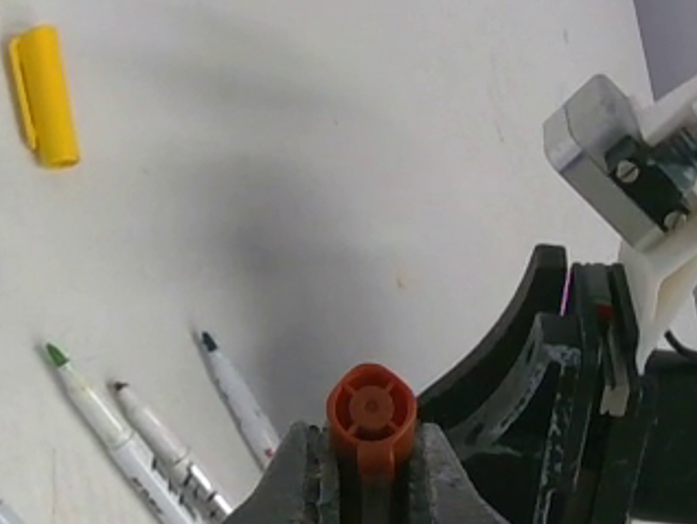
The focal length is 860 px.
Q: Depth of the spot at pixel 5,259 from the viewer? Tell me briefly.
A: The depth of the spot at pixel 5,259 is 25 centimeters.
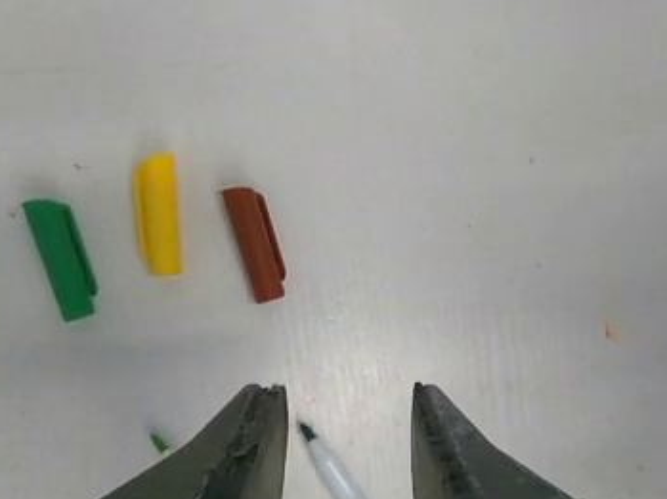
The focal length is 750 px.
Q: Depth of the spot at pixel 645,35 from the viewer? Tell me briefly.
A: The depth of the spot at pixel 645,35 is 32 centimeters.
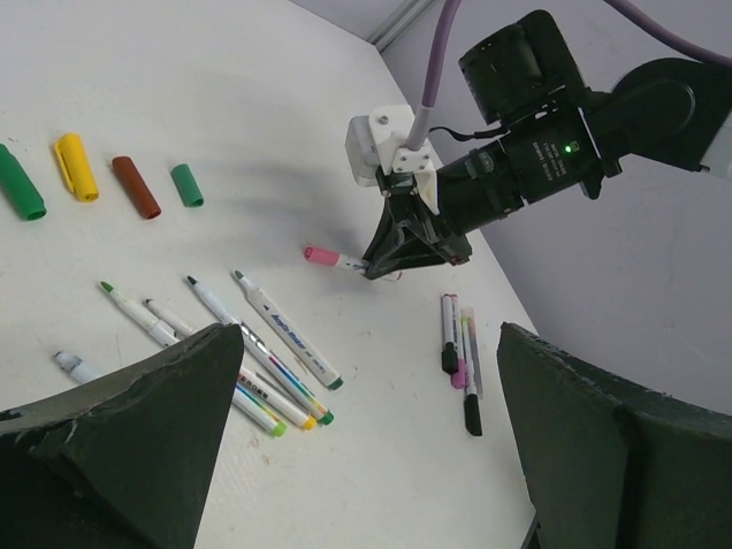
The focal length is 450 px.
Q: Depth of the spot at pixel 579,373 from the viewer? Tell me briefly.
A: The depth of the spot at pixel 579,373 is 10 centimeters.
